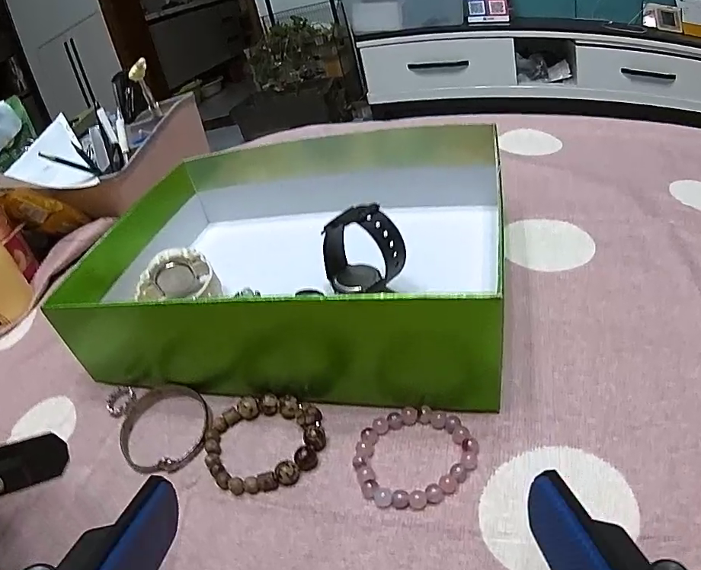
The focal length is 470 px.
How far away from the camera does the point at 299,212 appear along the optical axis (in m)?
0.412

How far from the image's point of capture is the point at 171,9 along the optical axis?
273.2 centimetres

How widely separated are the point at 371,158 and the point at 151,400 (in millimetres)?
241

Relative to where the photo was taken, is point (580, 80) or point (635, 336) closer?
point (635, 336)

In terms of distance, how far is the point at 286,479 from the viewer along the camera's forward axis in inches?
8.07

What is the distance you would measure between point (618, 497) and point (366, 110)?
6.523ft

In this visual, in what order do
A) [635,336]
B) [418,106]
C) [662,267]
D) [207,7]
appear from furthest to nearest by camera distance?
[207,7] > [418,106] > [662,267] > [635,336]

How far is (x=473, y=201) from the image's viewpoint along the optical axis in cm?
36.6

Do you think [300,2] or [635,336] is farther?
[300,2]

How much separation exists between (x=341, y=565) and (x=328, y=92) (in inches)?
71.13

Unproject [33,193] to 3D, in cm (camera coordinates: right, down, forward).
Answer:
(-37.7, -12.3, 46.4)

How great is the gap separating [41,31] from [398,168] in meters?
3.083

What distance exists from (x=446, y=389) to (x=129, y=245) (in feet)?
0.875

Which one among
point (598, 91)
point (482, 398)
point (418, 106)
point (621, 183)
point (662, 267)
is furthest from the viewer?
point (418, 106)

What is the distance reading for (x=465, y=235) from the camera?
0.339 m

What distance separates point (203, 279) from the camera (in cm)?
35.1

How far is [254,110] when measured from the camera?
1793mm

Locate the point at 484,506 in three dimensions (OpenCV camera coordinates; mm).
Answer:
(58, 93, 179)

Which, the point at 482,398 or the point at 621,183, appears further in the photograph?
the point at 621,183

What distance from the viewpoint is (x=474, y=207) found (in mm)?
366

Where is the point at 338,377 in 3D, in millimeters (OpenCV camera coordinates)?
(-6, 45, 224)

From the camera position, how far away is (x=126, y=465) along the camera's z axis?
0.766ft

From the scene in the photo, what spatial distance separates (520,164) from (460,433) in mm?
308
